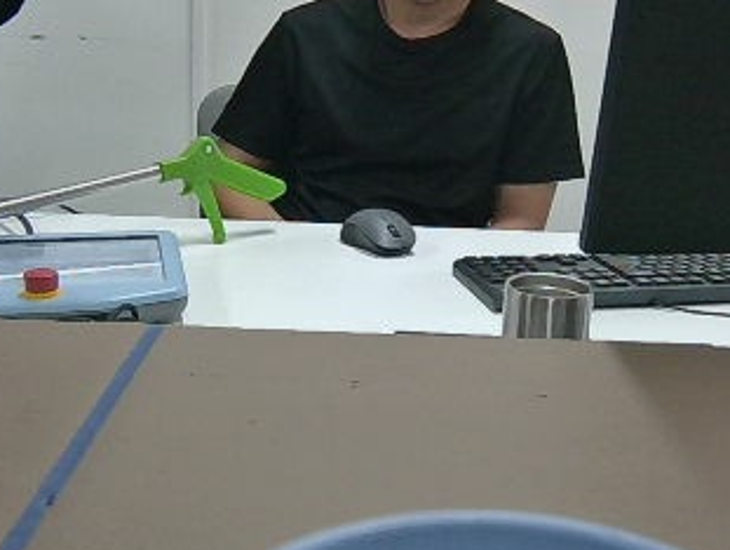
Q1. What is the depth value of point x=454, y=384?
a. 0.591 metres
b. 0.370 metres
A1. a.

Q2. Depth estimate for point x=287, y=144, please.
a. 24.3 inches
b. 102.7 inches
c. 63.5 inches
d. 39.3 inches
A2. c.

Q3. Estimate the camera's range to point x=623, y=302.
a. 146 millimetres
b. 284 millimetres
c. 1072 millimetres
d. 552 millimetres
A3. c.

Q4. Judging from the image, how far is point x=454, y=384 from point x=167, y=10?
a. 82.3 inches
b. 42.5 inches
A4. a.

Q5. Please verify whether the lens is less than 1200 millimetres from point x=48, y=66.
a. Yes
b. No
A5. b.

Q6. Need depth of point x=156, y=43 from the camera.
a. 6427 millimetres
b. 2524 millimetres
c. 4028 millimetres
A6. b.

